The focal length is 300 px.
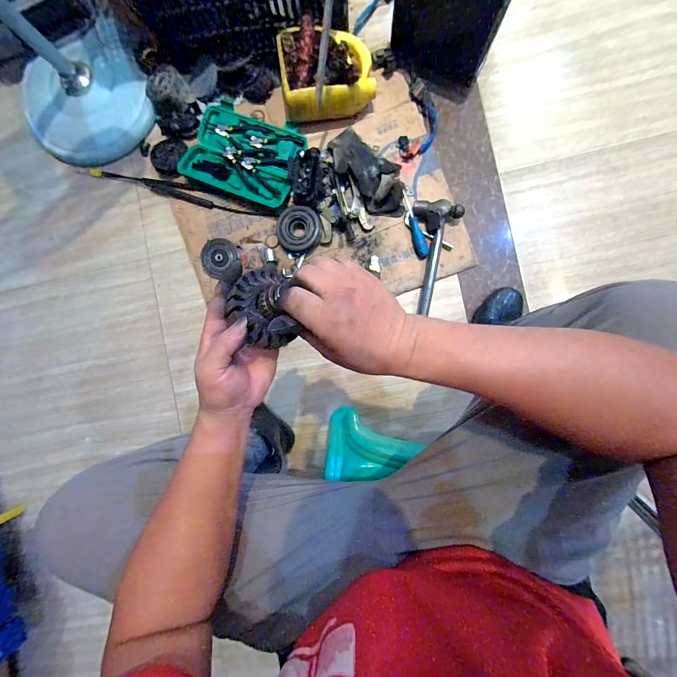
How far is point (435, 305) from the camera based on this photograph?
2.507 ft

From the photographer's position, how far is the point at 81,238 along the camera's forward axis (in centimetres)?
85.3

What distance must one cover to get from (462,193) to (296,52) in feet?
1.68

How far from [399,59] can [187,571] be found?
1058 millimetres

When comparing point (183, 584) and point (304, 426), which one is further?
point (304, 426)

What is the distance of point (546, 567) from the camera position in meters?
0.34

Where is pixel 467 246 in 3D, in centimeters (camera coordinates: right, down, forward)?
(32.6, -23.2, 74.9)

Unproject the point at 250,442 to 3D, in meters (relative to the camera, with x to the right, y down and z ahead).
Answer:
(-0.181, 0.212, 0.605)

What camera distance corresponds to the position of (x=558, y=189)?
757mm

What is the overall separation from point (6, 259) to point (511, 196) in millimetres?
1394

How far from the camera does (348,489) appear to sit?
0.41 metres

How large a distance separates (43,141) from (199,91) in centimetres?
49.3

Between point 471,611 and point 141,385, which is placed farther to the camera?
point 141,385

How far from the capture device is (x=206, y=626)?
0.29 metres

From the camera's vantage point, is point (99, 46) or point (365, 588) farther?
point (99, 46)

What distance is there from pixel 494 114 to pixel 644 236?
0.52 m

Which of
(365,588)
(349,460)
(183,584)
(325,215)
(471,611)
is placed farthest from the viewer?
(325,215)

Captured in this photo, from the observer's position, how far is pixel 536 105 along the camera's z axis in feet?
2.68

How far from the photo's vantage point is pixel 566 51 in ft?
2.60

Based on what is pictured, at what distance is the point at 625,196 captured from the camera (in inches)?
28.56

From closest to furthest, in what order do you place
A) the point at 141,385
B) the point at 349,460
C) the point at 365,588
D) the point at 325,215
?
the point at 365,588
the point at 349,460
the point at 325,215
the point at 141,385

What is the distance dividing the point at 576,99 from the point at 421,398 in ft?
2.93

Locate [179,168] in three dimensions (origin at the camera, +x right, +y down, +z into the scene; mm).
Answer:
(-416, -447, 777)
